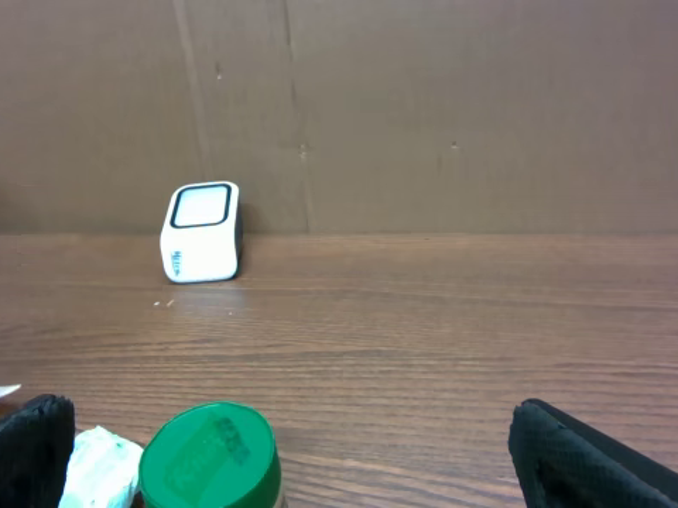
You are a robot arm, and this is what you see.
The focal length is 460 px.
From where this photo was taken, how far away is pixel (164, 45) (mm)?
578 mm
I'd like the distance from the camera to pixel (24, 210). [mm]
746 mm
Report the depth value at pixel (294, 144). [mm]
607 mm
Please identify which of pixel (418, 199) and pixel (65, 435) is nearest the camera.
pixel (65, 435)
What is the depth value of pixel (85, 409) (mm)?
356 mm
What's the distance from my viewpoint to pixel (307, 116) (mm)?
587 mm
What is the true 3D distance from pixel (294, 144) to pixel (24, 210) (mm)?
512 mm
